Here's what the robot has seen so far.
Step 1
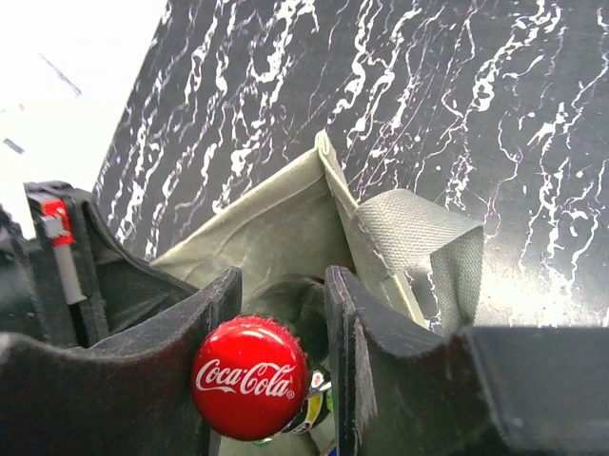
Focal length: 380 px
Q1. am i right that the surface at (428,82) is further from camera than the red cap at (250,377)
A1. yes

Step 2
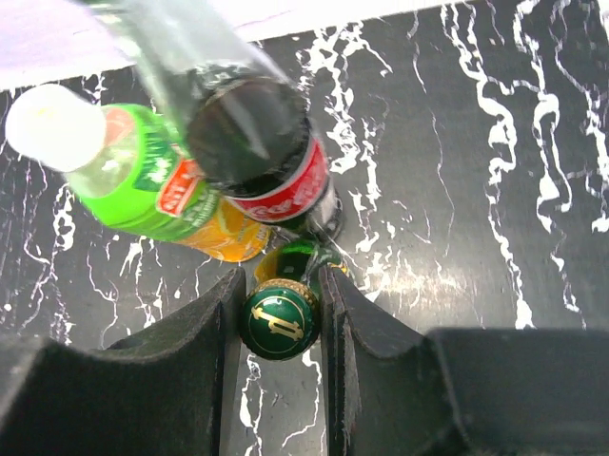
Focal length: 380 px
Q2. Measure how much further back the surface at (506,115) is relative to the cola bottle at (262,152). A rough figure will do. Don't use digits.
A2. seventeen centimetres

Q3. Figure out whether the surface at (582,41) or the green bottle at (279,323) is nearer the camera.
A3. the green bottle at (279,323)

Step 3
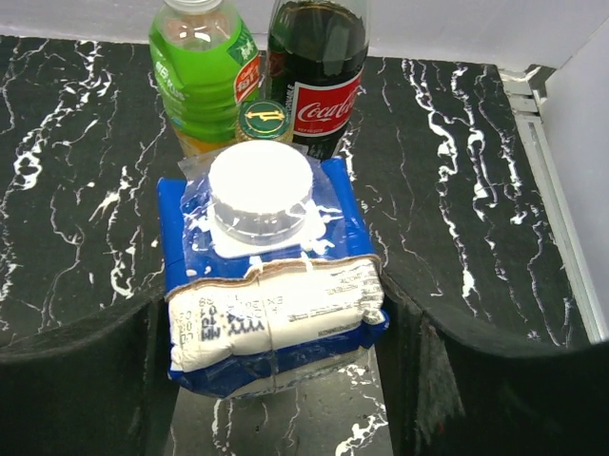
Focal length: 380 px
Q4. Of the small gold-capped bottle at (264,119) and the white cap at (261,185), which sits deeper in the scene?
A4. the small gold-capped bottle

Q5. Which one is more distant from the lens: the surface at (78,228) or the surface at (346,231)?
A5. the surface at (78,228)

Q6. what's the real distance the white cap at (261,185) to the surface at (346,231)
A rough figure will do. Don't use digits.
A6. three centimetres

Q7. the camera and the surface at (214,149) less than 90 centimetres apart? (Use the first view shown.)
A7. yes

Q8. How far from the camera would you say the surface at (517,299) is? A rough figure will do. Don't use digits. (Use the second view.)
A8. thirty centimetres

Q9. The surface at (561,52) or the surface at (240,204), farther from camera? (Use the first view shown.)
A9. the surface at (561,52)

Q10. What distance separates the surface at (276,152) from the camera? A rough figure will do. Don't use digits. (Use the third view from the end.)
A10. fifty-five centimetres

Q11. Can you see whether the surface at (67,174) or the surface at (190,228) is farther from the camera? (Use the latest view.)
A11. the surface at (67,174)

